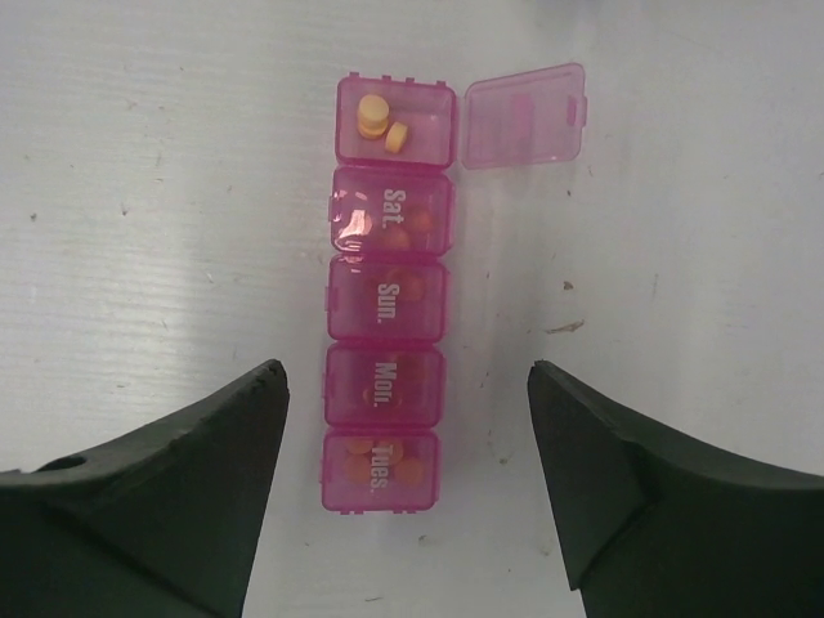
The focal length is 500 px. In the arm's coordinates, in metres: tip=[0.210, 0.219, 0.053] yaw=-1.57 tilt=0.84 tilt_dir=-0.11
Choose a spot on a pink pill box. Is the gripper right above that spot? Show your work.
Pink pill box: at (374, 470)
Spot straight below the gripper: (404, 364)
Offset right in the image ≈ -0.010 m
Offset up in the image ≈ -0.035 m
Image right, in the arm's axes = (cos(yaw), sin(yaw)) = (cos(-1.57), sin(-1.57)) = (0.001, -1.000)
Image up, in the arm's axes = (-sin(yaw), cos(yaw)) = (1.000, 0.001)
Move = offset right × image right + offset up × image up = -0.010 × (0.001, -1.000) + (-0.035) × (1.000, 0.001) = (-0.035, 0.010) m
New position = tip + move = (0.210, 0.219) + (-0.035, 0.010) = (0.175, 0.229) m
Distance to move = √((-0.035)² + 0.010²) = 0.036 m
Lined up (within 0.02 m)? 0.036 ≥ 0.02, so no
